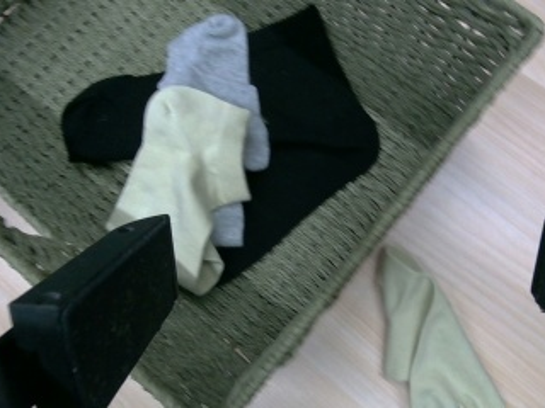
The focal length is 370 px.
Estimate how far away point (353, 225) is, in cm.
28.6
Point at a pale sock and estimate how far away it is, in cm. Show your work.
Location: (184, 181)
Edge pixels: (132, 170), (227, 202)
Size in pixels = √((227 − 132)² + (202 − 170)²) = 100 px
Real size ≈ 6.9 cm
Depth = focal length × real size ÷ size in pixels = 370 × 6.9 ÷ 100 = 25.5 cm
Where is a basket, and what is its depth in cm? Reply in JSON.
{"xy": [431, 53], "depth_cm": 25.2}
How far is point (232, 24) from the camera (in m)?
0.30
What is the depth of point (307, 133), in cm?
28.8
